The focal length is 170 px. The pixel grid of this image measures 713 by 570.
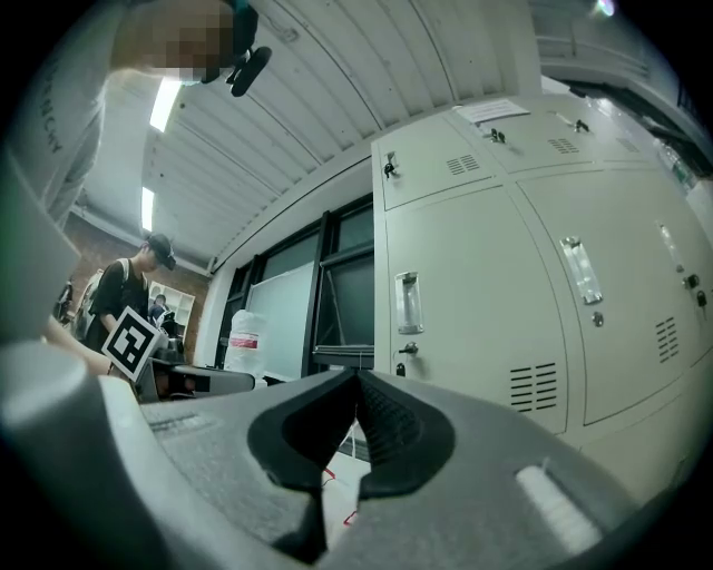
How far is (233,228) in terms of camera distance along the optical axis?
8.191 feet

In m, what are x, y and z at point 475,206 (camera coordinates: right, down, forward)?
(0.225, -0.148, 0.266)

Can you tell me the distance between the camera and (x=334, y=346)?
46.89 inches

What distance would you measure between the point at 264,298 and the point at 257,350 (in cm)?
127.9

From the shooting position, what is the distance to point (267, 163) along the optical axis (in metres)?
1.521

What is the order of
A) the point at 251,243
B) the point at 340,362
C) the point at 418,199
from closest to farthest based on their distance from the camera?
the point at 418,199 < the point at 340,362 < the point at 251,243

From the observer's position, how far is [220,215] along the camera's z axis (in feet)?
7.105

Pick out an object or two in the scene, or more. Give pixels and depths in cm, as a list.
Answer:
- handle (409, 304): 27.8 cm

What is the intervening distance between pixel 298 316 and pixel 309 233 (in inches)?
44.67

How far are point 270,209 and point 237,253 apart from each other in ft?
4.057

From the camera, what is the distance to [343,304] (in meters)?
1.506

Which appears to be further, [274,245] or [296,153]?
[274,245]

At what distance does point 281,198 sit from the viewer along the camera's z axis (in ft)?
6.497

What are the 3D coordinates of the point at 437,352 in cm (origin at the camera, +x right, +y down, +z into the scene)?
(11.9, 10.2, 22.7)

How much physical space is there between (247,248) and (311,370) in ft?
7.909

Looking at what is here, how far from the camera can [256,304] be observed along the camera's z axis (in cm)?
226.4

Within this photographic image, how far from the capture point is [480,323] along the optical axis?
0.680ft

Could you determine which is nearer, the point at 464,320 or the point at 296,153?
the point at 464,320
